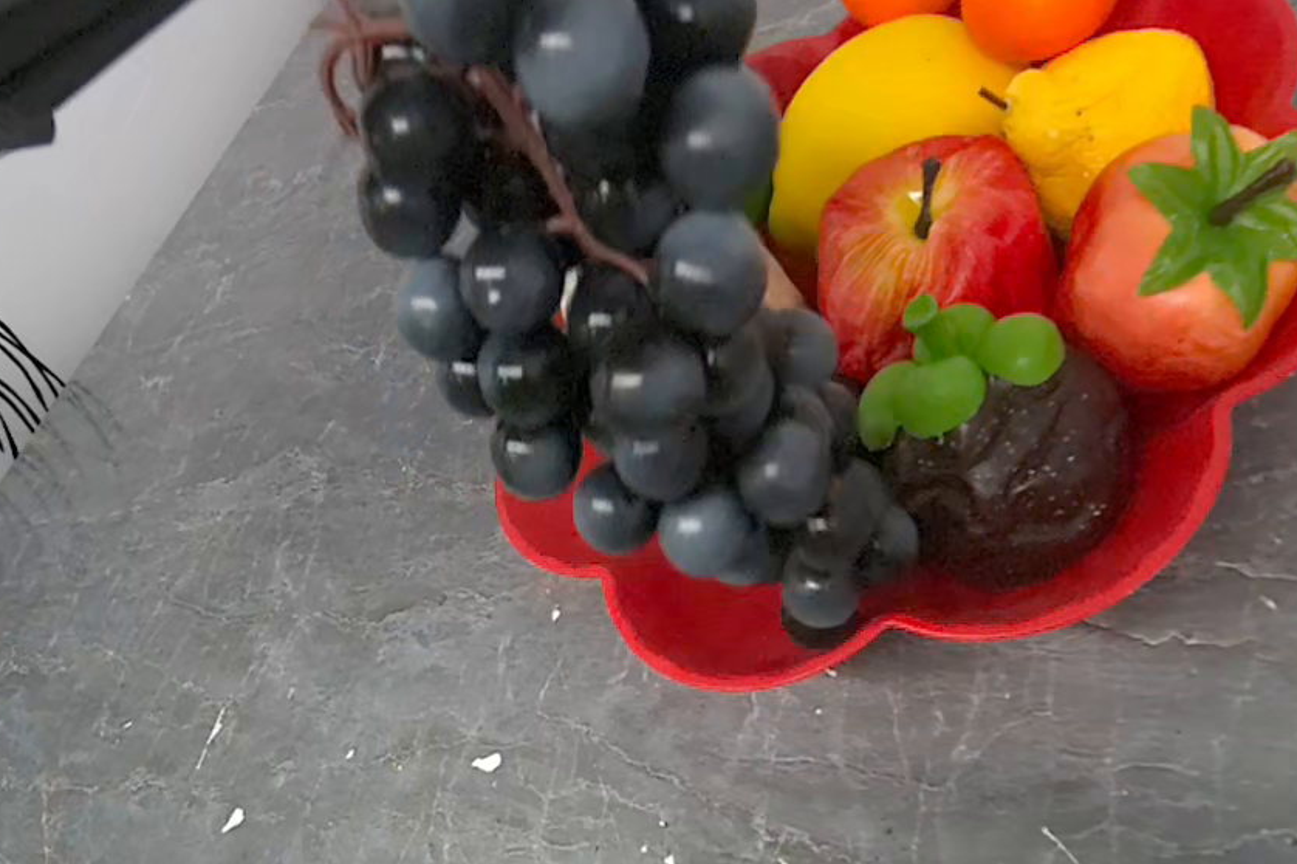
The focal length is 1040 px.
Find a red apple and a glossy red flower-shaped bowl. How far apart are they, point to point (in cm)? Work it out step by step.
Red apple: pixel (929, 223), depth ≈ 28.1 cm
Glossy red flower-shaped bowl: pixel (701, 629), depth ≈ 28.7 cm
Difference across the image ≈ 12.0 cm
Depth difference = 28.7 - 28.1 = 0.6 cm
Total distance = √(difference across the image² + depth difference²) = √(12.0² + 0.6²) = 12.0 cm
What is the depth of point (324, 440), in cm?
50.0
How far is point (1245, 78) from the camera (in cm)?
28.2
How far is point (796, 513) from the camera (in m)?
0.203
